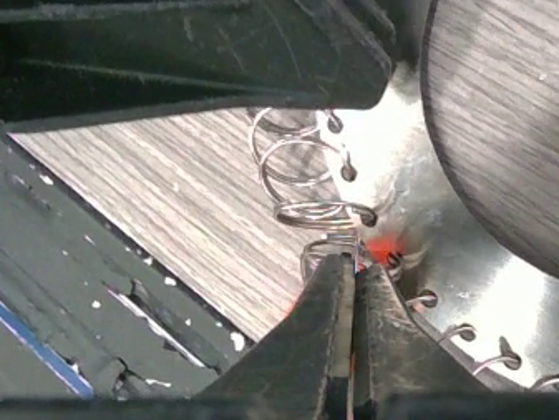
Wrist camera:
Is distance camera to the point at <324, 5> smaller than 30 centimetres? Yes
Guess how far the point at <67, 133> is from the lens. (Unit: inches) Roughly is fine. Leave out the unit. 9
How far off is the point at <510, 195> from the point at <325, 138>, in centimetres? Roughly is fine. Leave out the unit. 5
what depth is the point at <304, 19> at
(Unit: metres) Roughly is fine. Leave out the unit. 0.12
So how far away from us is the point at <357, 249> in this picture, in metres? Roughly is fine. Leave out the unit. 0.17
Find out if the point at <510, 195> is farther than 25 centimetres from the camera No
